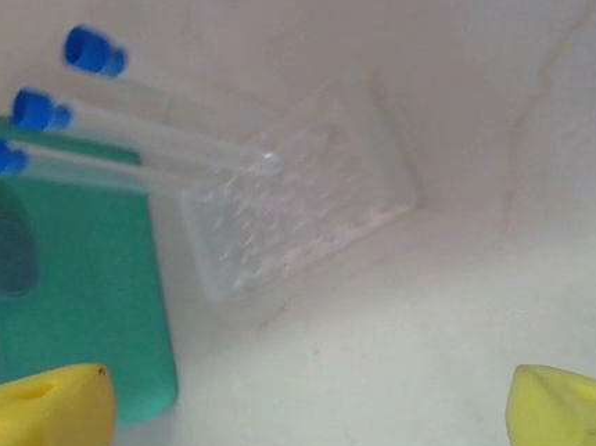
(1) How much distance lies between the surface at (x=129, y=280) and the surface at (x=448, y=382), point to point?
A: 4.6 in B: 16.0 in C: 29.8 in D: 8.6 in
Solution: D
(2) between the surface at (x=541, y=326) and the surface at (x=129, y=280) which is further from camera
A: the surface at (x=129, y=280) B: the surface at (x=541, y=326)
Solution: A
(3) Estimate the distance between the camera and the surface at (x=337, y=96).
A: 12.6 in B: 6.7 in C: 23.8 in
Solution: A
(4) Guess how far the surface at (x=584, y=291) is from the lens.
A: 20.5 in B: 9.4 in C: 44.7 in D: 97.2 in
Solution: B
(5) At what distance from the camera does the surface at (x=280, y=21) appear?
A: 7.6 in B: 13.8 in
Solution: B
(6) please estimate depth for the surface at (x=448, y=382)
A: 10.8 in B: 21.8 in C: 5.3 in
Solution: A
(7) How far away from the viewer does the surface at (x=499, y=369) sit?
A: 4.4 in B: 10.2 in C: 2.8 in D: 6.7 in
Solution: B
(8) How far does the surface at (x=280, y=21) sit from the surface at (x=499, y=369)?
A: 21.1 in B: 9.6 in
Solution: B
